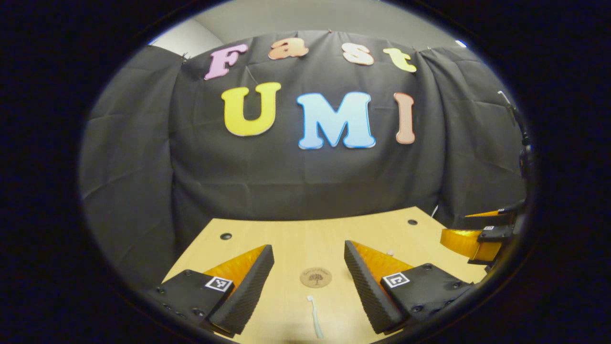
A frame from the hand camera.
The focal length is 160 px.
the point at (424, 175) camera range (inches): 24.5
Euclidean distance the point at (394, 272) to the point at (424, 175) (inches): 31.4
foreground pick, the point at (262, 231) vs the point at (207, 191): point at (262, 231)
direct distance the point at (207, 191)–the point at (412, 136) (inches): 41.9
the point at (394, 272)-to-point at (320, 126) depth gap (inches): 20.5
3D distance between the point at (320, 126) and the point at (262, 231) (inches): 21.3
